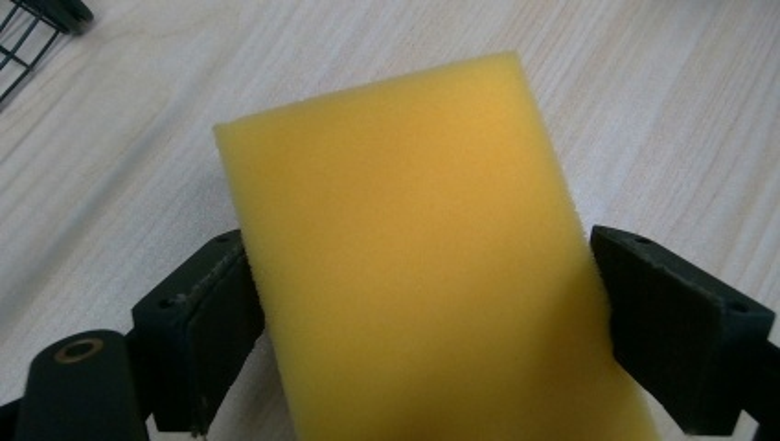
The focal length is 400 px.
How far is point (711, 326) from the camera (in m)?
0.062
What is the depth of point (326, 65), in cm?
12.0
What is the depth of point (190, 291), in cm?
6.7
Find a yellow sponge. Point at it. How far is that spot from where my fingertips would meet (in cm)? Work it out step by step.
Where the fingertips would meet: at (424, 247), depth ≈ 11.4 cm
Yellow sponge: at (435, 300), depth ≈ 7.8 cm
Ahead = object depth - fingertip depth = 7.8 - 11.4 = -3.6 cm
Right of the fingertips ≈ -0.1 cm
Down from the fingertips ≈ 0.8 cm
Distance = √(ahead² + right² + down²) = √((-3.6)² + (-0.1)² + 0.8²) = 3.7 cm
